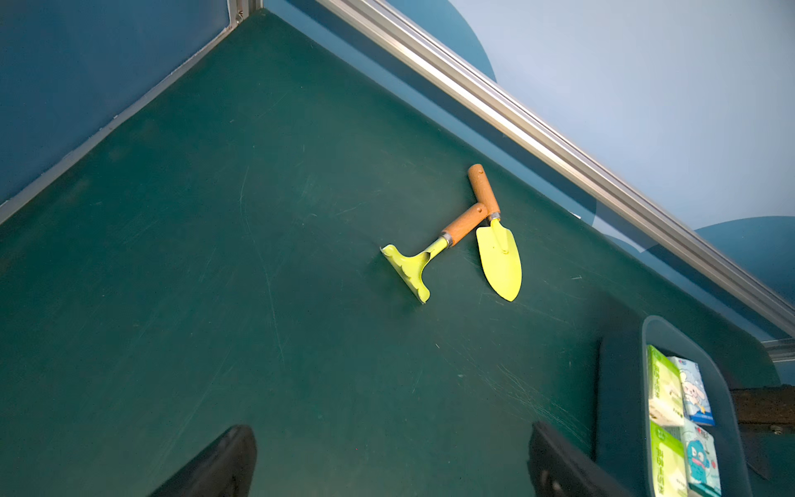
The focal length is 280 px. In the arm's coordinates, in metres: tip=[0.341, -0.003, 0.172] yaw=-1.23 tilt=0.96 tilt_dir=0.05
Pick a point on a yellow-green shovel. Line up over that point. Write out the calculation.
Yellow-green shovel: at (501, 261)
Going straight down, the gripper lands at: (320, 410)
Gap right in the picture ≈ 0.209 m
Gap up in the picture ≈ 0.156 m
Picture right, in the arm's axes = (cos(yaw), sin(yaw)) = (cos(-1.23), sin(-1.23)) = (0.334, -0.942)
Picture up, in the arm's axes = (-sin(yaw), cos(yaw)) = (0.942, 0.334)
Move = gap right * picture right + gap up * picture up = 0.209 * (0.334, -0.942) + 0.156 * (0.942, 0.334) = (0.217, -0.145) m
New position = tip + move = (0.341, -0.003) + (0.217, -0.145) = (0.558, -0.148) m
Distance to move = sqrt(0.217^2 + (-0.145)^2) = 0.261 m
Lined up to begin with (within 0.02 m)? 0.261 >= 0.02, so no
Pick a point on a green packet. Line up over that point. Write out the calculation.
Green packet: at (669, 480)
Going straight down, the gripper lands at: (320, 410)
Gap right in the picture ≈ 0.344 m
Gap up in the picture ≈ -0.063 m
Picture right, in the arm's axes = (cos(yaw), sin(yaw)) = (cos(-1.23), sin(-1.23)) = (0.334, -0.942)
Picture up, in the arm's axes = (-sin(yaw), cos(yaw)) = (0.942, 0.334)
Move = gap right * picture right + gap up * picture up = 0.344 * (0.334, -0.942) + (-0.063) * (0.942, 0.334) = (0.056, -0.345) m
New position = tip + move = (0.341, -0.003) + (0.056, -0.345) = (0.397, -0.348) m
Distance to move = sqrt(0.056^2 + (-0.345)^2) = 0.350 m
Lined up to begin with (within 0.02 m)? 0.350 >= 0.02, so no
